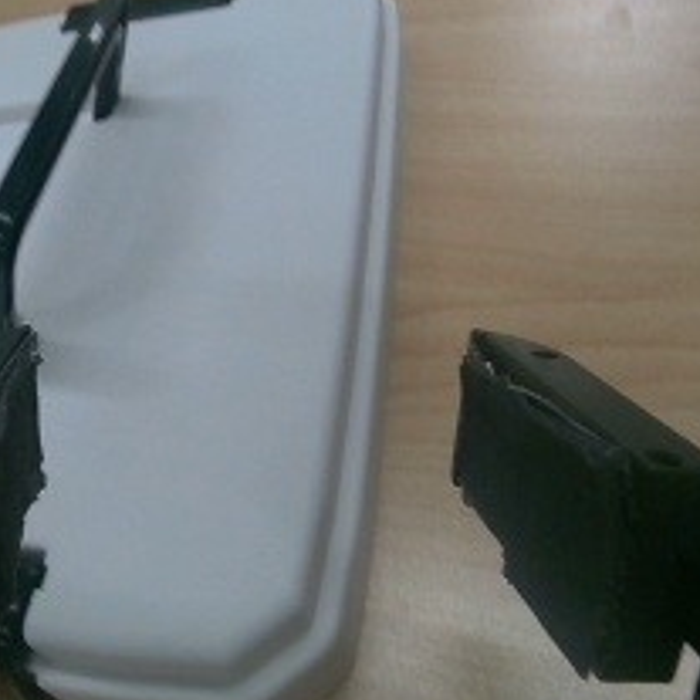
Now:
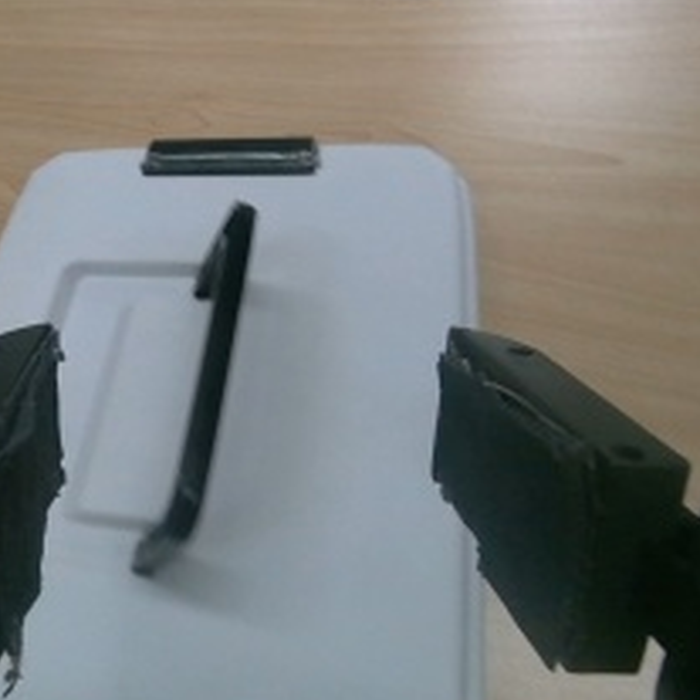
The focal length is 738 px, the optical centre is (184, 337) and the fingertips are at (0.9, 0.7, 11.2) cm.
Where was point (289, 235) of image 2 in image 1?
[196, 54]
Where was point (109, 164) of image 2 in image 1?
[28, 30]
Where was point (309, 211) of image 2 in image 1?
[220, 35]
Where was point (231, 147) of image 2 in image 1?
out of view
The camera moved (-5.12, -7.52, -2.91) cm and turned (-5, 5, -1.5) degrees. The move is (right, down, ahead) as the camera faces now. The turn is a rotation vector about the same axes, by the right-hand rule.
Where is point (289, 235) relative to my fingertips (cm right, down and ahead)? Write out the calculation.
Match in image 1: (196, 54)
Lens distortion: small
Without the rotation = (196, 54) rotated by (5, -5, 1.5) degrees = (139, -24)
Disparity in y = -24 - 235 = -259 px
Pixels from centre = -24 - 337 = -361 px
Depth = (focal length · move down - pixels from centre · move ahead) / disparity = (738 · (-7.52) - (-361) · (-2.91)) / (-259) = (-5549.76 - 1050.51) / (-259) = -6600.27 / (-259) = 25.5 cm
Right of the camera = (x - centre x) · depth / focal length = (289 - 184) · 25.5 / 738 = 3.6 cm
Down from the camera = (y - centre y) · depth / focal length = (235 - 337) · 25.5 / 738 = -3.5 cm
From the fingertips = (right, down, depth) - fingertips = (3.6, -3.5, 25.5) - (0.9, 0.7, 11.2) = (2.7, -4.2, 14.3) cm
Would closing now pinch that exact spot? no
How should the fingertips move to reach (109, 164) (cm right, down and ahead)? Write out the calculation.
Match in image 1: (28, 30)
Lens distortion: small
Without the rotation = (28, 30) rotated by (5, -5, 1.5) degrees = (-39, -62)
Disparity in y = -62 - 164 = -226 px
Pixels from centre = -62 - 337 = -399 px
Depth = (focal length · move down - pixels from centre · move ahead) / disparity = (738 · (-7.52) - (-399) · (-2.91)) / (-226) = (-5549.76 - 1161.09) / (-226) = -6710.85 / (-226) = 29.7 cm
Right of the camera = (x - centre x) · depth / focal length = (109 - 184) · 29.7 / 738 = -3.0 cm
Down from the camera = (y - centre y) · depth / focal length = (164 - 337) · 29.7 / 738 = -7.0 cm
From the fingertips = (right, down, depth) - fingertips = (-3.0, -7.0, 29.7) - (0.9, 0.7, 11.2) = (-3.9, -7.7, 18.5) cm
Would closing now pinch that exact spot? no
